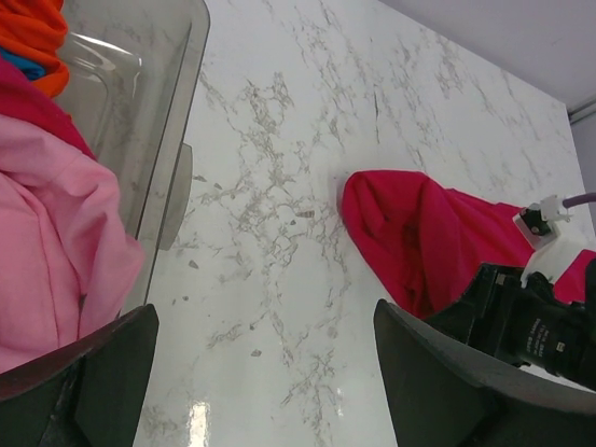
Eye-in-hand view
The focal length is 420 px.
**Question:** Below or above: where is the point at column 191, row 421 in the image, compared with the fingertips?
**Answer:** The point at column 191, row 421 appears below the fingertips in the image.

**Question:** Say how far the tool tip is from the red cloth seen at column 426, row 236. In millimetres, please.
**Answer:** Looks like 380 mm.

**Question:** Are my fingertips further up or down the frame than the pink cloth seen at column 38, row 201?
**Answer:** The fingertips are further down in the frame.

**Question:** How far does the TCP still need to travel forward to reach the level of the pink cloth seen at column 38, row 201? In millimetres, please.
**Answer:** Around 143 mm to go.

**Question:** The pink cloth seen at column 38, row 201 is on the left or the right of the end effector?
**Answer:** Left, no doubt.

